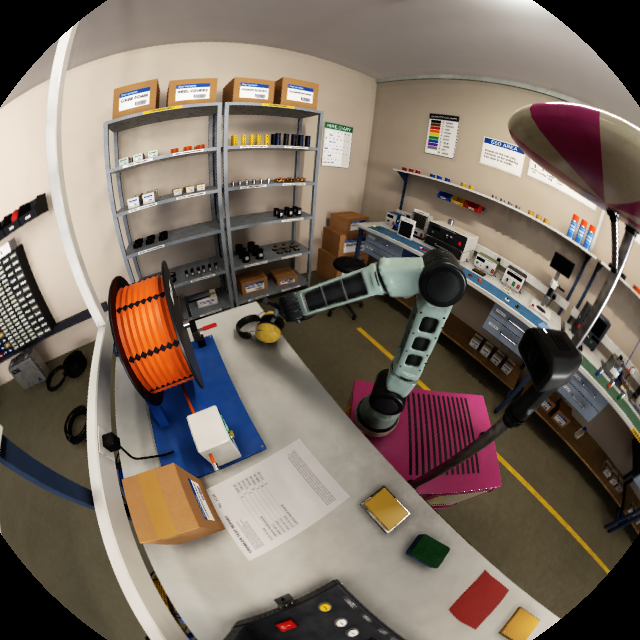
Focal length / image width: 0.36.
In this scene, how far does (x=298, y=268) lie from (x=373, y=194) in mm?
1453

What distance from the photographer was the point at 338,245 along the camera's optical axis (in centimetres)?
267.0

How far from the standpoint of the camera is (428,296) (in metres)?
0.47

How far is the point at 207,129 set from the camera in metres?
1.42

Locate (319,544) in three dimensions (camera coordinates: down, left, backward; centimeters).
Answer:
(50.8, 0.1, -34.9)

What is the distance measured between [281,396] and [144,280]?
0.50 m

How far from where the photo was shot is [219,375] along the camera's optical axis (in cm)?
69.2

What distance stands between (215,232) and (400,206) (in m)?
2.10

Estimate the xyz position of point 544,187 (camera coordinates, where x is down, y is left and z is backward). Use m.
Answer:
(-1.135, -1.923, -1.066)

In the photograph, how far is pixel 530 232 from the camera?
53.38 inches

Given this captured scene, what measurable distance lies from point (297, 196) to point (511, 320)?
8.073 ft

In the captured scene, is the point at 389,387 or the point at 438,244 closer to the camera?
the point at 389,387

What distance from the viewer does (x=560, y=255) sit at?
3.477ft

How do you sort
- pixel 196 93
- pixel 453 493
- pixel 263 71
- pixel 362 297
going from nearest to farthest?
pixel 362 297 → pixel 453 493 → pixel 196 93 → pixel 263 71

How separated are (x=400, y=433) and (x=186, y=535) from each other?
84.4cm

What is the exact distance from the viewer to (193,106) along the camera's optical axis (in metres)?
0.99

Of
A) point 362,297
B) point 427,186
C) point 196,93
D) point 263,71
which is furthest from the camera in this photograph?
point 427,186

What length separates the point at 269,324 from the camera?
80.4 centimetres

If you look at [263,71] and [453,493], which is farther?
[263,71]

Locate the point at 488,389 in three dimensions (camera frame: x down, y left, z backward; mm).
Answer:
(671, -1627, -1755)

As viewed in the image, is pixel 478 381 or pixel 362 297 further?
pixel 478 381

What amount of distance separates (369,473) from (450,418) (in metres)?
0.63

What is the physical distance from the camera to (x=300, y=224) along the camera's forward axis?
8.733 feet
